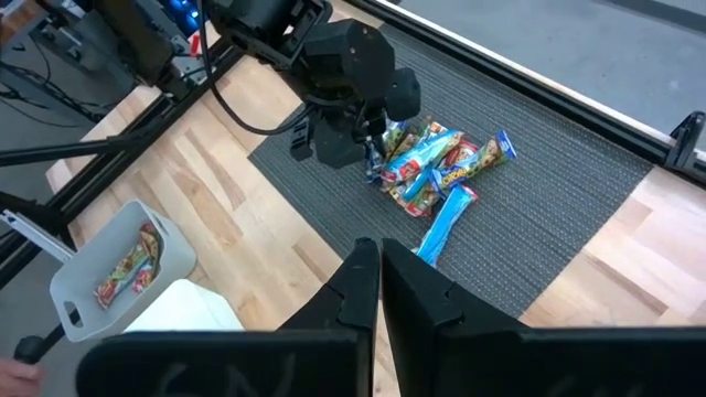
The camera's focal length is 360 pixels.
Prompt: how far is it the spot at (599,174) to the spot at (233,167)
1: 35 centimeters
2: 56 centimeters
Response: 2

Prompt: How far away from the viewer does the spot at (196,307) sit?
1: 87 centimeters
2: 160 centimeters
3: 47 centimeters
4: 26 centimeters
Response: 3

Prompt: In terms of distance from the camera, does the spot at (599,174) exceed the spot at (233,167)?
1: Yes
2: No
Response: 2

